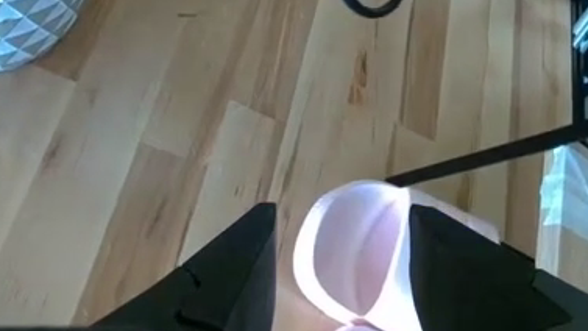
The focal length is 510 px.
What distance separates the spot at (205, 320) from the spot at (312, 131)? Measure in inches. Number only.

12.0

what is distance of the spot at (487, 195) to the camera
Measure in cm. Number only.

43.6

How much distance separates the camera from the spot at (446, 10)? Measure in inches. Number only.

18.3

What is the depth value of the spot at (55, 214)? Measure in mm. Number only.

268

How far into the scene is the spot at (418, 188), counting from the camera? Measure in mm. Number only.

399

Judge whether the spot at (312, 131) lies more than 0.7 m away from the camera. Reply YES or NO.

NO

